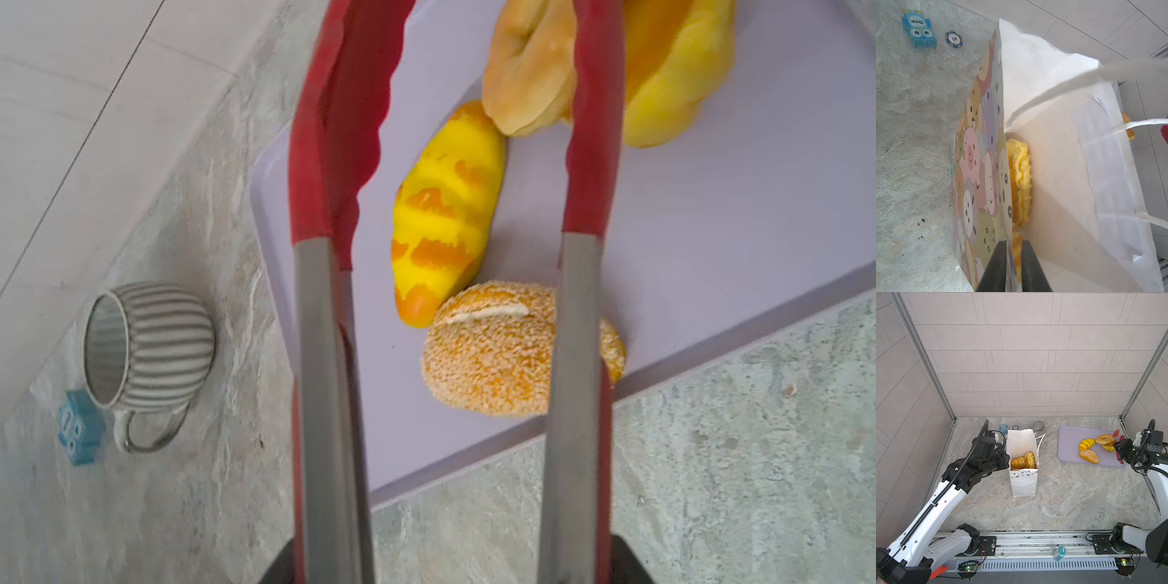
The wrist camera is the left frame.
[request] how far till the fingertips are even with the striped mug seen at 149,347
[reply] 295 millimetres
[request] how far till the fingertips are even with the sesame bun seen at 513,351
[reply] 151 millimetres
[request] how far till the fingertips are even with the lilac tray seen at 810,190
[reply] 163 millimetres
